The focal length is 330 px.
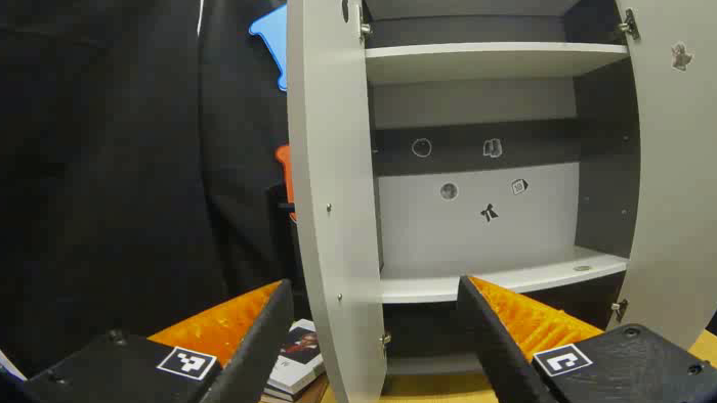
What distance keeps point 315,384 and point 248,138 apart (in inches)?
29.57

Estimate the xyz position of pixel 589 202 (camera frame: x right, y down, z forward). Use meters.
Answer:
(0.499, 0.026, 0.589)

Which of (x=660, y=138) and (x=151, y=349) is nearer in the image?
(x=151, y=349)

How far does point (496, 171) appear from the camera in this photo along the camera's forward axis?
0.661 meters

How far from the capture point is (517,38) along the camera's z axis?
22.90 inches

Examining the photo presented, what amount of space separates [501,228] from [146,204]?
86.6cm

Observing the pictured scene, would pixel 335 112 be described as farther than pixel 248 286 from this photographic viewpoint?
No

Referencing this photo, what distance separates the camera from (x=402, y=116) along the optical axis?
657 millimetres

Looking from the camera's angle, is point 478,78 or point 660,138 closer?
point 660,138

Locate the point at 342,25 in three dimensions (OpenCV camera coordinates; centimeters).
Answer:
(-2.1, -21.7, 30.8)

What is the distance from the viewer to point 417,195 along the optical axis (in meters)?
0.689

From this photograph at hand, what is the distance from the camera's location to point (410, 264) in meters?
0.722

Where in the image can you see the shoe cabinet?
(487, 77)

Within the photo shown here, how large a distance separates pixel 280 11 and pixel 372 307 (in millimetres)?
938

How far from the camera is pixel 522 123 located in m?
0.633

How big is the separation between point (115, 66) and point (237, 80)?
0.385 meters

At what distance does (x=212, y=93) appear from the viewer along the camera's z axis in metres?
0.875

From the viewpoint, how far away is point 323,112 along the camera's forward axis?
0.836 feet
